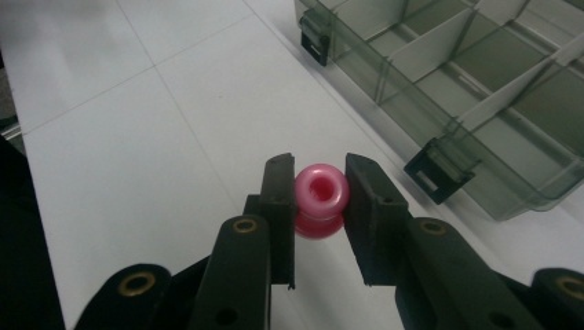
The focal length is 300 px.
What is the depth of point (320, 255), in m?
0.160
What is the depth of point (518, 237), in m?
0.153
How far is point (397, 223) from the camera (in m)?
0.074
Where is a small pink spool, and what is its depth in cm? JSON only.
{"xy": [321, 186], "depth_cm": 9.5}
